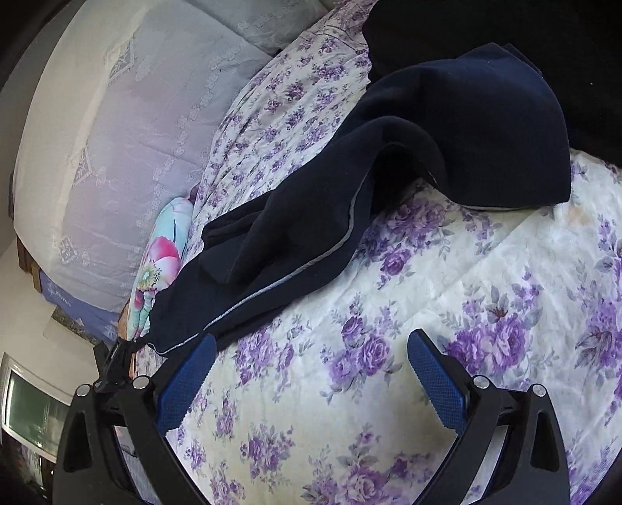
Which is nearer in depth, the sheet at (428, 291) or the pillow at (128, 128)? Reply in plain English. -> The sheet.
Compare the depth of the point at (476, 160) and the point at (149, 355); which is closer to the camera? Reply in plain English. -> Going with the point at (476, 160).
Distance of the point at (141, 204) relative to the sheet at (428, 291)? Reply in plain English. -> My estimate is 98.8 cm.
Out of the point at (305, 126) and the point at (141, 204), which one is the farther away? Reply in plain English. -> The point at (141, 204) lies farther out.
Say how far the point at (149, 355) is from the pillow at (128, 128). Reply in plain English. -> Approximately 75.4 cm.
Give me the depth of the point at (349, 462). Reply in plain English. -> Somewhere near 9.8 cm.
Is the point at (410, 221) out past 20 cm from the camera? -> No.
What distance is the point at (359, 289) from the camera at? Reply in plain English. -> Around 16.0 cm.
